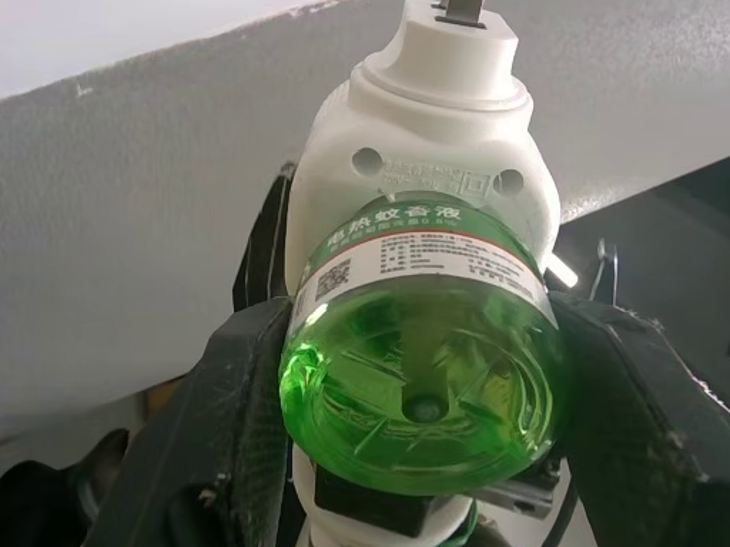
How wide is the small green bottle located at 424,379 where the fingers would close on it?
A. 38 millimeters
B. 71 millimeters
A. 38 millimeters

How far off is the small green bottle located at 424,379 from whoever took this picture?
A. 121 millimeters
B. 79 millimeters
B. 79 millimeters

